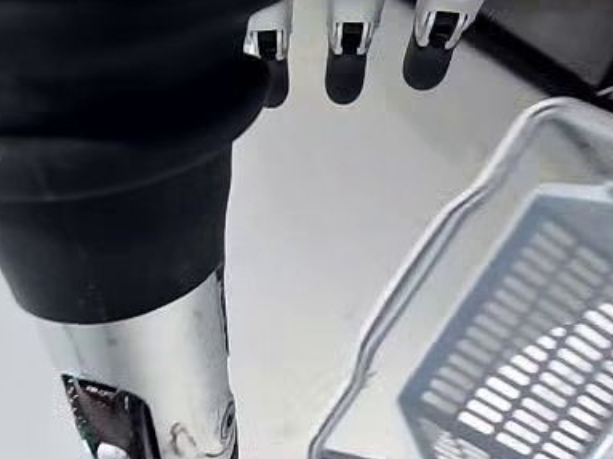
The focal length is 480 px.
Find the basket and give the pixel. If something is missing from the image, reply 'absent'.

column 604, row 351

What depth does the camera see the surface at column 564, row 253 at in millimeters?

459

Could you tell me how far apart the surface at column 114, row 288 and the surface at column 36, row 251 really are in millimeters?

12

